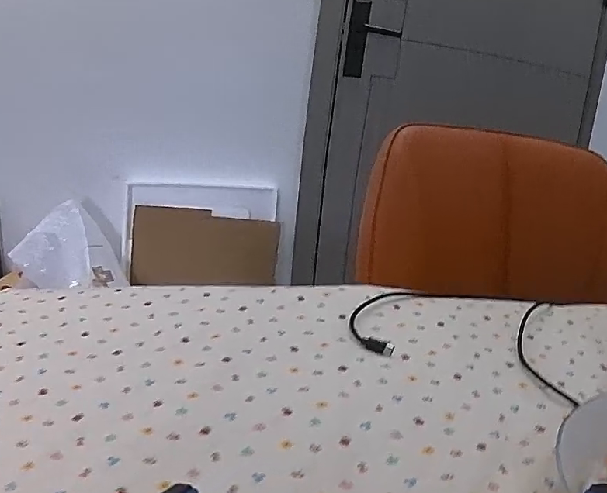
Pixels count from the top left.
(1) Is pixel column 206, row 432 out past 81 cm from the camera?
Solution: no
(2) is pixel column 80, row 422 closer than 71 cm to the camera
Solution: yes
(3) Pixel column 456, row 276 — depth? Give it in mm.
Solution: ~658 mm
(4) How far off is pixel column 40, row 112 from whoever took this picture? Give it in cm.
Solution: ~162.1 cm
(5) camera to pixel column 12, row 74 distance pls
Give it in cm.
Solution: ~157.7 cm
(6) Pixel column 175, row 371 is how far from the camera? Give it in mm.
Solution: ~406 mm
